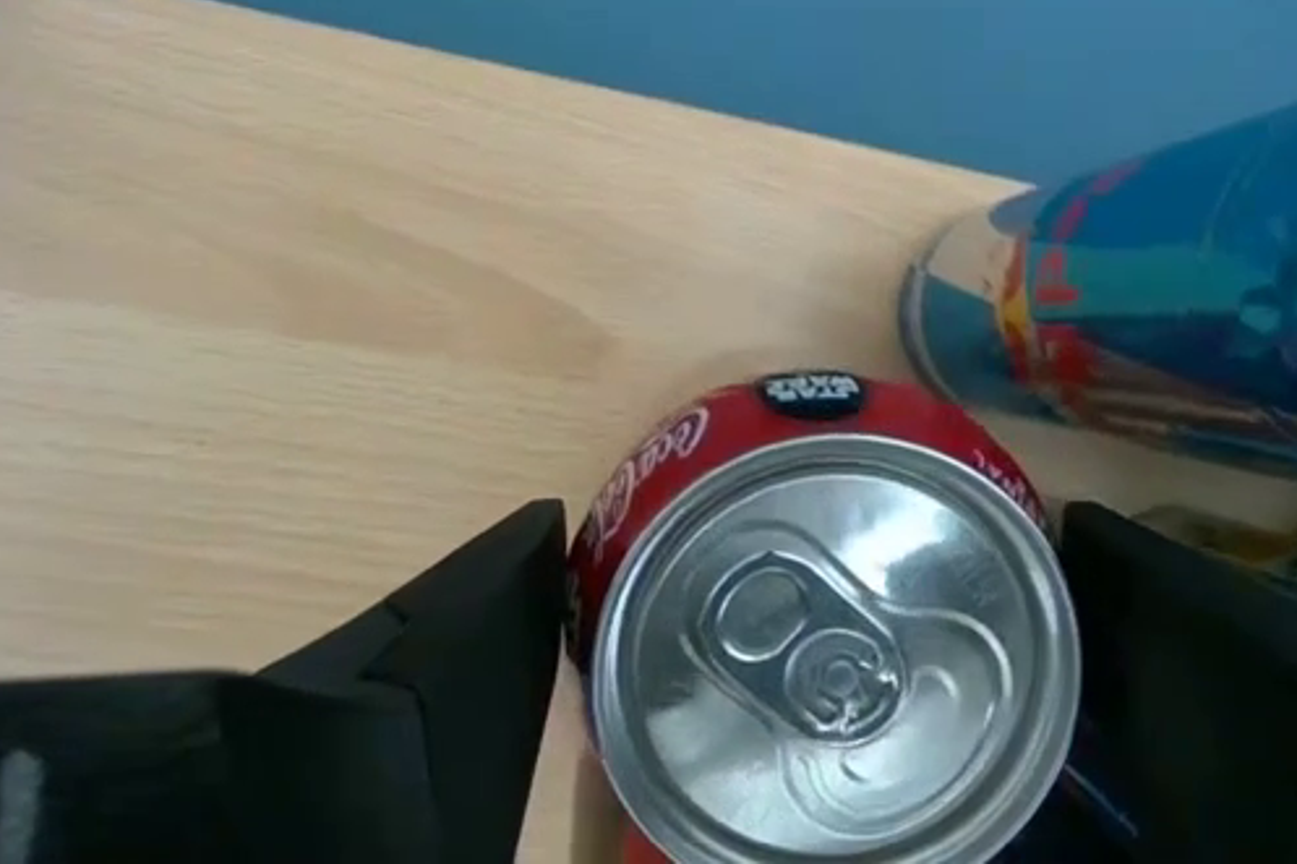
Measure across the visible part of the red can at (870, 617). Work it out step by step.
Physical span ≈ 5.3 cm
Opposite edges: (570, 617), (1071, 617)
Apparent span = 1071 − 570 = 501 px
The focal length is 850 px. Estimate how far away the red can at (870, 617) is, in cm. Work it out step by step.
Distance from the camera = focal length × physical span / apparent span = 850 × 5.3 / 501 = 9.0 cm
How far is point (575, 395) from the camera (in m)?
0.206
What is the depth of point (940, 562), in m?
0.089
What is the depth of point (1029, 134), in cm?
27.5
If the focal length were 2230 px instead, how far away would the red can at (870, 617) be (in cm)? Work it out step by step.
Distance from the camera = focal length × physical span / apparent span = 2230 × 5.3 / 501 = 23.6 cm
